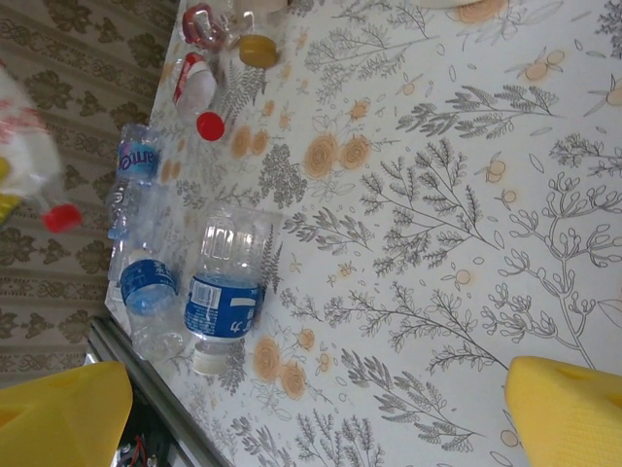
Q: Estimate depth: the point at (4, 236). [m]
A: Estimated at 0.650 m.
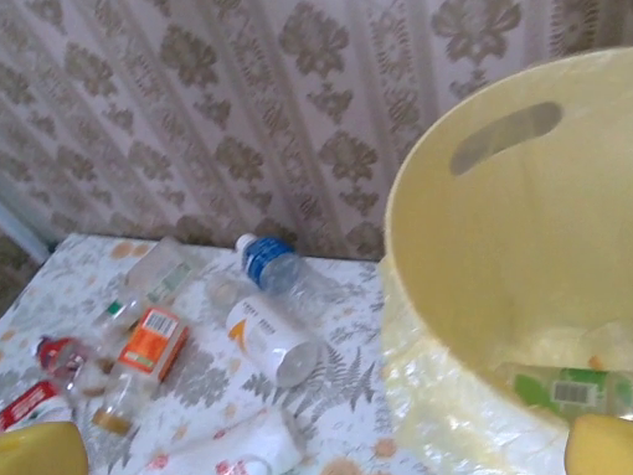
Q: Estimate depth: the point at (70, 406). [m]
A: Estimated at 0.604 m.
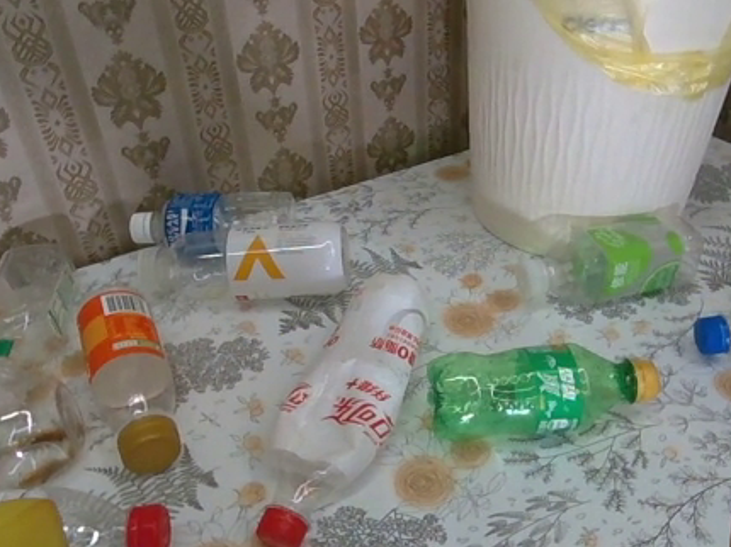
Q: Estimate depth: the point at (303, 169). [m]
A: Estimated at 0.765 m.
